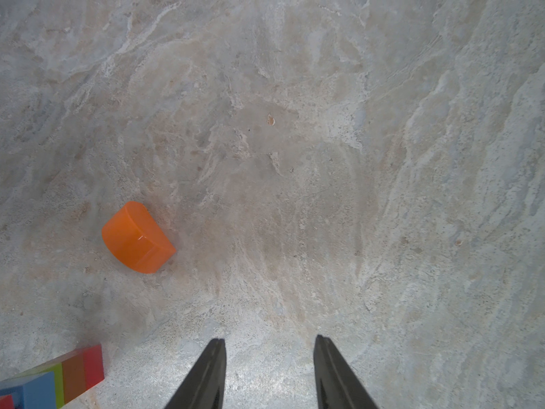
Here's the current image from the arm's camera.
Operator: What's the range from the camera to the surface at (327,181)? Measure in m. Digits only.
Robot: 0.223
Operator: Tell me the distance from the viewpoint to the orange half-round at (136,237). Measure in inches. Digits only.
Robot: 7.8
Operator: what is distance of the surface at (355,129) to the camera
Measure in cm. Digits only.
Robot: 22.9
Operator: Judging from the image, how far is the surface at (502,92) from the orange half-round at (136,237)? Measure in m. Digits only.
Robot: 0.353
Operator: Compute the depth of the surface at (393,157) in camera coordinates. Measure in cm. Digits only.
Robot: 22.0
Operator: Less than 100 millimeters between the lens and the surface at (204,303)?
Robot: no
